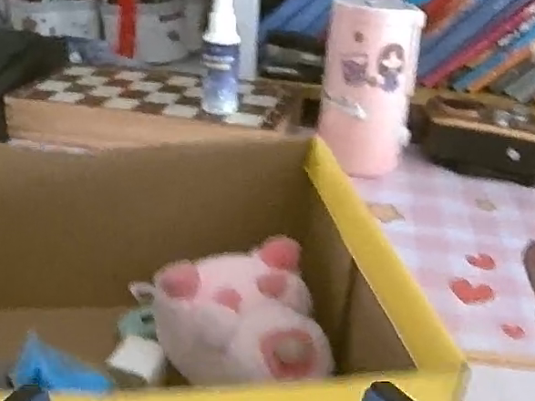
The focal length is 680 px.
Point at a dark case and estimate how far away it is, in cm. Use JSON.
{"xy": [484, 142], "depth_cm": 62.8}
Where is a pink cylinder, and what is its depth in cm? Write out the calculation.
Pixel: (365, 83)
Edges: (321, 80), (413, 93)
Size in pixels = sqrt((413 - 321)^2 + (93 - 80)^2) = 93 px
Actual size ≈ 8.5 cm
Distance from the camera = focal length * actual size / size in pixels = 680 * 8.5 / 93 = 62.2 cm
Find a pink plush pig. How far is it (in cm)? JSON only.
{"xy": [238, 310], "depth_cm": 33.1}
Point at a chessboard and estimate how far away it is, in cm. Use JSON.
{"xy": [141, 96], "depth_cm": 66.9}
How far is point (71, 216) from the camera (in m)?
0.400
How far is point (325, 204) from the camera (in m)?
0.361
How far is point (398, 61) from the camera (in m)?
0.578
